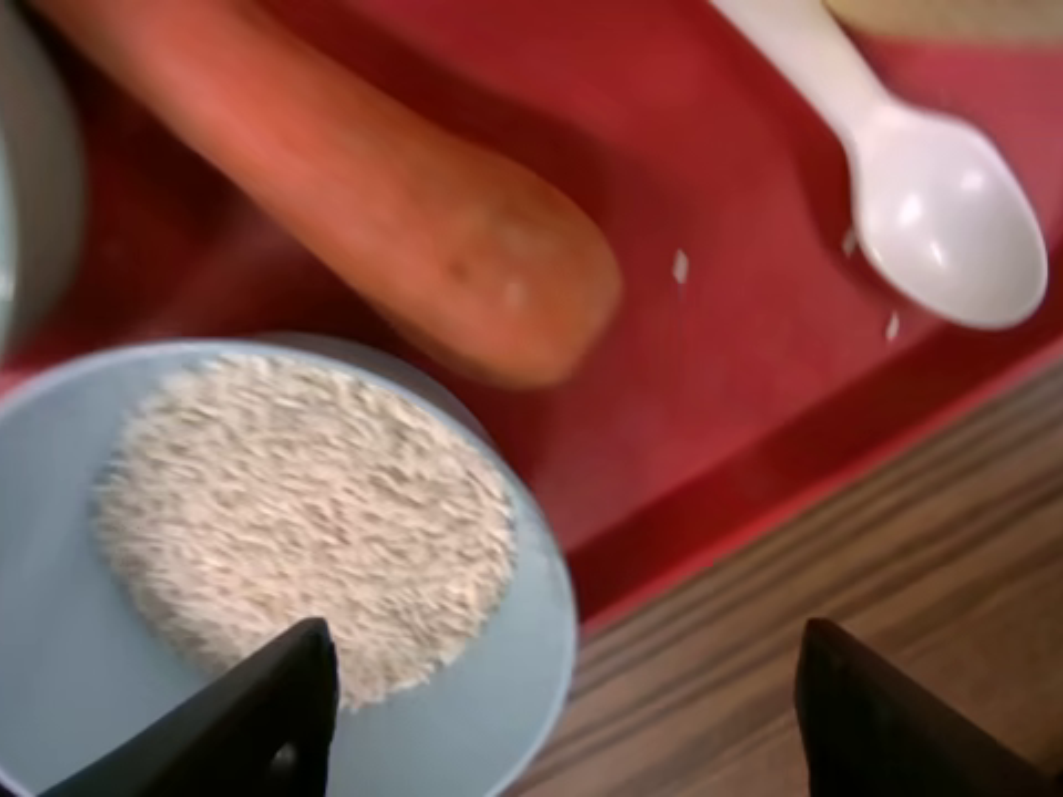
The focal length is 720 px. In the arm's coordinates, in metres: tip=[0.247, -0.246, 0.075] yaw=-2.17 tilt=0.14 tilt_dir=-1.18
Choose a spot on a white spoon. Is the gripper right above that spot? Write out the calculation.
White spoon: at (935, 200)
Going straight down, the gripper lands at: (541, 425)
Error right in the image ≈ 0.086 m
Error up in the image ≈ 0.054 m
Image right, in the arm's axes = (cos(yaw), sin(yaw)) = (cos(-2.17), sin(-2.17)) = (-0.564, -0.826)
Image up, in the arm's axes = (-sin(yaw), cos(yaw)) = (0.826, -0.564)
Move = error right × image right + error up × image up = 0.086 × (-0.564, -0.826) + 0.054 × (0.826, -0.564) = (-0.004, -0.101) m
Goal = tip + move = (0.247, -0.246) + (-0.004, -0.101) = (0.243, -0.347) m
Distance to move = √((-0.004)² + (-0.101)²) = 0.101 m
Lined up (within 0.02 m)? 0.101 ≥ 0.02, so no
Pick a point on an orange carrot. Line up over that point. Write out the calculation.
Orange carrot: at (353, 189)
Going straight down, the gripper lands at: (541, 425)
Error right in the image ≈ -0.033 m
Error up in the image ≈ 0.056 m
Image right, in the arm's axes = (cos(yaw), sin(yaw)) = (cos(-2.17), sin(-2.17)) = (-0.564, -0.826)
Image up, in the arm's axes = (-sin(yaw), cos(yaw)) = (0.826, -0.564)
Move = error right × image right + error up × image up = -0.033 × (-0.564, -0.826) + 0.056 × (0.826, -0.564) = (0.065, -0.004) m
Goal = tip + move = (0.247, -0.246) + (0.065, -0.004) = (0.312, -0.250) m
Distance to move = √(0.065² + (-0.004)²) = 0.065 m
Already lined up (within 0.02 m)? 0.065 ≥ 0.02, so no
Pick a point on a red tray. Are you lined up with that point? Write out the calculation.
Red tray: at (751, 399)
Going straight down, the gripper lands at: (541, 425)
Error right in the image ≈ 0.052 m
Error up in the image ≈ 0.006 m
Image right, in the arm's axes = (cos(yaw), sin(yaw)) = (cos(-2.17), sin(-2.17)) = (-0.564, -0.826)
Image up, in the arm's axes = (-sin(yaw), cos(yaw)) = (0.826, -0.564)
Move = error right × image right + error up × image up = 0.052 × (-0.564, -0.826) + 0.006 × (0.826, -0.564) = (-0.024, -0.046) m
Goal = tip + move = (0.247, -0.246) + (-0.024, -0.046) = (0.223, -0.292) m
Distance to move = √((-0.024)² + (-0.046)²) = 0.052 m
Lined up (within 0.02 m)? 0.052 ≥ 0.02, so no
